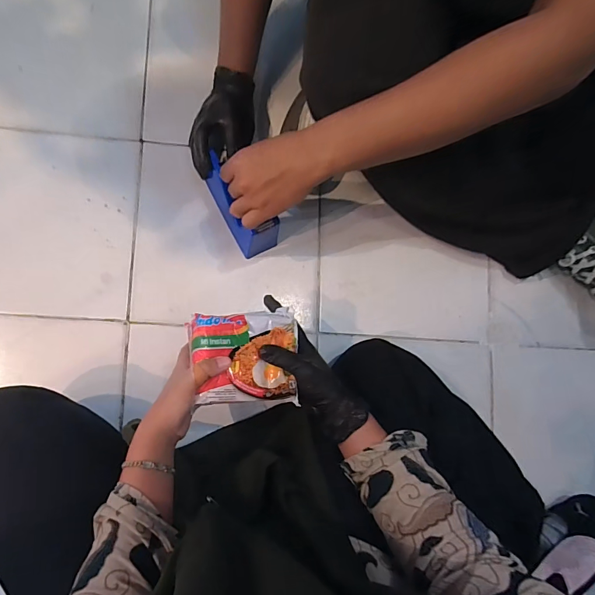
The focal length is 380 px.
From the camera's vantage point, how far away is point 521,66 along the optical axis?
1.418 feet

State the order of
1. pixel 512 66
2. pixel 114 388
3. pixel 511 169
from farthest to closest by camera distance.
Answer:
pixel 511 169 > pixel 114 388 > pixel 512 66

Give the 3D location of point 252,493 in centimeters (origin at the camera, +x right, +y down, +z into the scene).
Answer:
(-5.7, 24.5, 43.6)

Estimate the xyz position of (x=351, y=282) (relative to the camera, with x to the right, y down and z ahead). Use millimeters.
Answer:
(81, -16, 670)

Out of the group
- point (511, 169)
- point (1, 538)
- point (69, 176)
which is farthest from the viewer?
point (511, 169)

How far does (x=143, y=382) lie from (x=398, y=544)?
0.41 metres

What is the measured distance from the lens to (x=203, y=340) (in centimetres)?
41.0

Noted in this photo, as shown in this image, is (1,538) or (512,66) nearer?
(1,538)

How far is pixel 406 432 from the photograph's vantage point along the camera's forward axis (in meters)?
0.41

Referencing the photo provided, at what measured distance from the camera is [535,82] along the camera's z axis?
44.6 cm

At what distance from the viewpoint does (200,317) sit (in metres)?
0.41

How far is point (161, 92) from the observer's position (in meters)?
0.67

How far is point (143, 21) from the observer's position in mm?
686

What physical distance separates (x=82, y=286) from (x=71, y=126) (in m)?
0.26

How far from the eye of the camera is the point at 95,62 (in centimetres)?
65.5

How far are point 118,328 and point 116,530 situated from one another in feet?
1.06

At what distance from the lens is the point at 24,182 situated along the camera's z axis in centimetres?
58.1

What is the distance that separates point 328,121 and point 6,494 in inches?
21.07

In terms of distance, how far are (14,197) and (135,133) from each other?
0.21 meters

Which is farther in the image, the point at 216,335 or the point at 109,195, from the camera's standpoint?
the point at 109,195

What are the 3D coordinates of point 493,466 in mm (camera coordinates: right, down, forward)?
(285, 259, 583)

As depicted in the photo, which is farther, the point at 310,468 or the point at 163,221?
the point at 163,221

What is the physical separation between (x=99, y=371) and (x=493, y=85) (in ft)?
1.91
